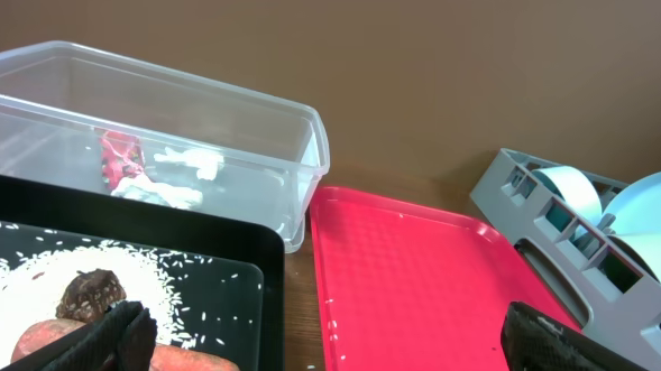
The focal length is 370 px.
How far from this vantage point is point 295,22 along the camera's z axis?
1.719ft

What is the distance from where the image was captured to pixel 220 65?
0.543 meters

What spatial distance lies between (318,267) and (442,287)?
0.153 metres

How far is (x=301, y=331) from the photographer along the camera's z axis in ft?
0.979

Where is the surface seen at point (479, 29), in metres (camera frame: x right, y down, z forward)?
(0.226, -0.236, 0.552)

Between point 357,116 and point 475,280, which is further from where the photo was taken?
point 357,116

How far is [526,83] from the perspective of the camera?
1.980ft

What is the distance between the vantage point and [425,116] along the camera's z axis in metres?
0.615

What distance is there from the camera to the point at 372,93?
1.929ft

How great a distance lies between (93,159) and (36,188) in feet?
0.159

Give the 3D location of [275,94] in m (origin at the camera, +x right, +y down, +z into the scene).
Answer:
(-0.086, -0.142, 0.574)

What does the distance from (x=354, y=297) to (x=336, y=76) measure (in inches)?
13.94

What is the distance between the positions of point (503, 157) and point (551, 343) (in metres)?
0.601

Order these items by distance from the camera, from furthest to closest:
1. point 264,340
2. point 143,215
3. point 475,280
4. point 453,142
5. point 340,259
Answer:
1. point 453,142
2. point 475,280
3. point 340,259
4. point 143,215
5. point 264,340

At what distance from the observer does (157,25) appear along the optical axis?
507 mm

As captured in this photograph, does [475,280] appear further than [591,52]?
No

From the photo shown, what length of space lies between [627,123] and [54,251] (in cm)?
86.9

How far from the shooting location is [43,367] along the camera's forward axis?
2.39 inches

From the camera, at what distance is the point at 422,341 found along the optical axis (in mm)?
328

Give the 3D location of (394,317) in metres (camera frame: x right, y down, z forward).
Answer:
(0.060, 0.125, 0.342)

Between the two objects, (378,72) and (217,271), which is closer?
(217,271)

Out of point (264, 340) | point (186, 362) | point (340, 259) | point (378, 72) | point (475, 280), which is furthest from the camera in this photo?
point (378, 72)

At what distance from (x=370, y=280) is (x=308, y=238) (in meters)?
0.085
